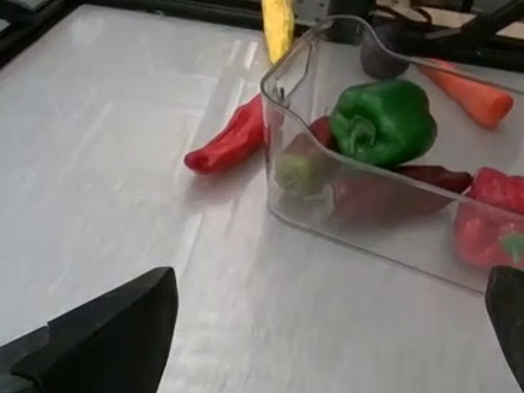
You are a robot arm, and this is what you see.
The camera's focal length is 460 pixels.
- Side offset from my fingertips to the chili?
a. 64 mm right b. 64 mm left
- b.
- How far past the fingertips, in the pointing direction, is the chili?
a. 284 mm b. 436 mm c. 185 mm d. 669 mm
- a.
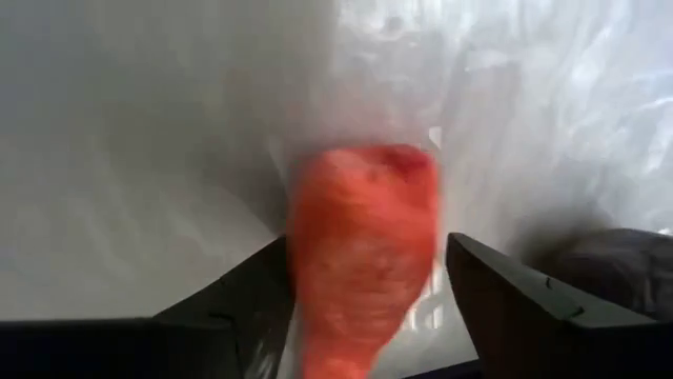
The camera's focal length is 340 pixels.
- Side offset from my fingertips to the orange carrot?
- 4 mm left.
